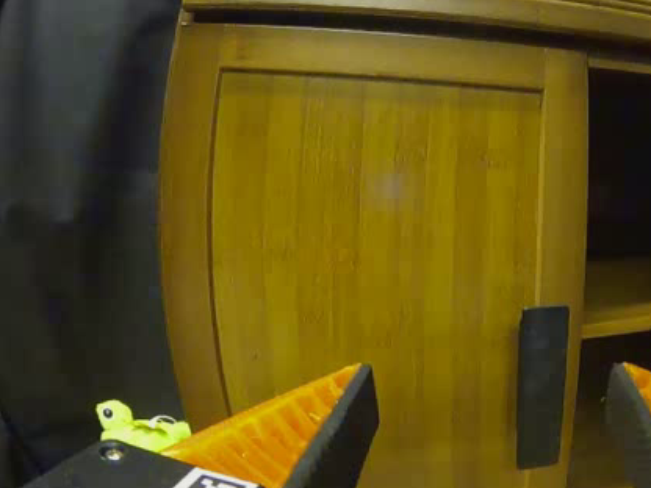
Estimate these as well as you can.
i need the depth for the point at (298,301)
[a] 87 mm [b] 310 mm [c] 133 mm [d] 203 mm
b
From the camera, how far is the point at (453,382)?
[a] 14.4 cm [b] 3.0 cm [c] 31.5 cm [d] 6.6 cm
c
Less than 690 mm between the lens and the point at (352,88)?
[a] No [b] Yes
b
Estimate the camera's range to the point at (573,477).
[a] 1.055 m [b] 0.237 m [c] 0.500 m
c
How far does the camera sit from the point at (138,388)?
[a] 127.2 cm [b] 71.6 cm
b
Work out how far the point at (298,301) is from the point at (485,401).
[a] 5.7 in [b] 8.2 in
a
